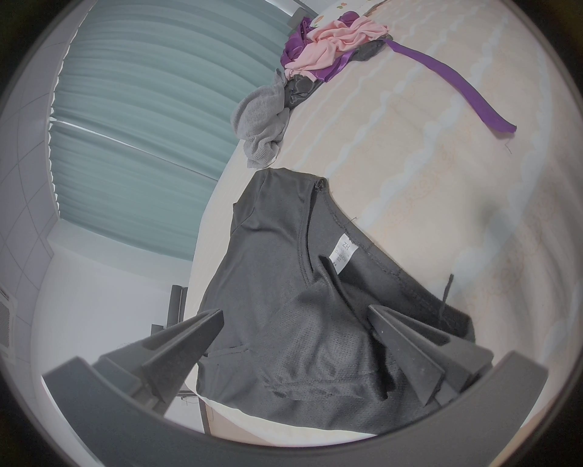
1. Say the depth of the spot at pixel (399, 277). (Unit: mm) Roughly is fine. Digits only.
85
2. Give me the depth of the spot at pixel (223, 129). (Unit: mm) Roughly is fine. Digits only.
1229
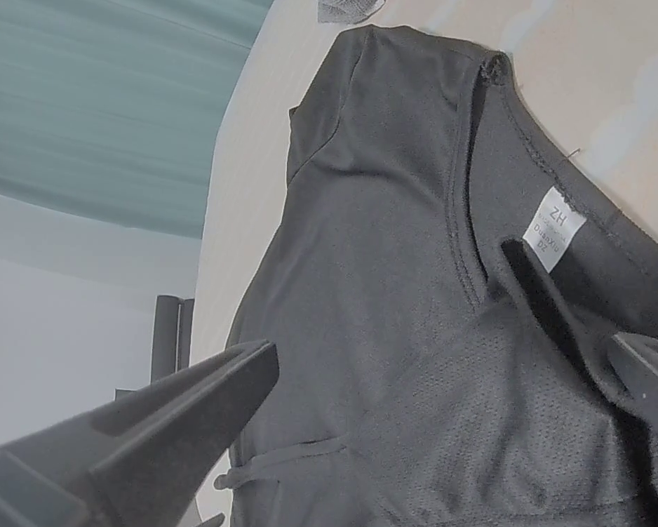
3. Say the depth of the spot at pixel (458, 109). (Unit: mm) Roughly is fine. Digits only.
157
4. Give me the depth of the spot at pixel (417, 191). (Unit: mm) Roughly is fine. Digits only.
184
